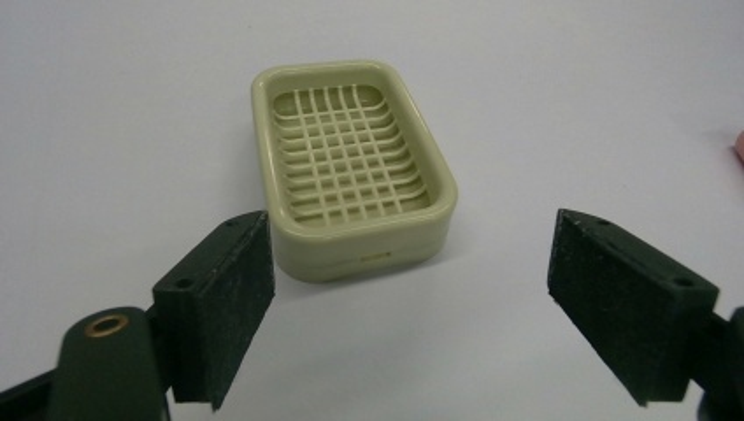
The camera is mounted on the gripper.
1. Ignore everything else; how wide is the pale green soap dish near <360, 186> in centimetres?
8.4 cm
